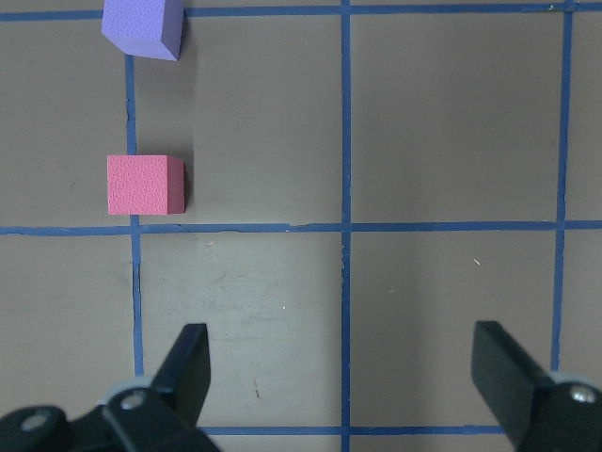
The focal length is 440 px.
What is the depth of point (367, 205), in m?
0.495
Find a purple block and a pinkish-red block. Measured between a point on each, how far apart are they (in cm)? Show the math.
Purple block: at (142, 28), depth ≈ 42.3 cm
Pinkish-red block: at (144, 185), depth ≈ 43.9 cm
Difference in the image plane ≈ 14.9 cm
Depth difference = 43.9 - 42.3 = 1.6 cm
Straight-line distance = √(difference in the image plane² + depth difference²) = √(14.9² + 1.6²) = 15.0 cm
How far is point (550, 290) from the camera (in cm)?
49.9
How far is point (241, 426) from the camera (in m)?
0.517
